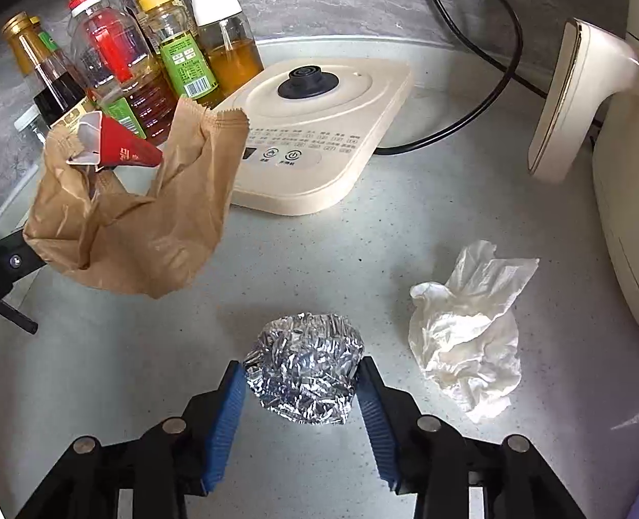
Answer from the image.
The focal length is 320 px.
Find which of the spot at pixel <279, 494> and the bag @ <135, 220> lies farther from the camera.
The spot at pixel <279, 494>
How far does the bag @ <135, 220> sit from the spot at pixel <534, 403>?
18.0 centimeters
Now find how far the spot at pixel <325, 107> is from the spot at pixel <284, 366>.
20.2 centimeters
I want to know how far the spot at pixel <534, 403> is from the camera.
11.2 centimeters
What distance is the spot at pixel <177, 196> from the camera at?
8.8 centimeters
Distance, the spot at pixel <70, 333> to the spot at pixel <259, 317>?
16.2 centimeters
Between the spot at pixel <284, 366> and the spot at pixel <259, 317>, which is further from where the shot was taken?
The spot at pixel <259, 317>
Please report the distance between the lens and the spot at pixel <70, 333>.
18.2 centimeters
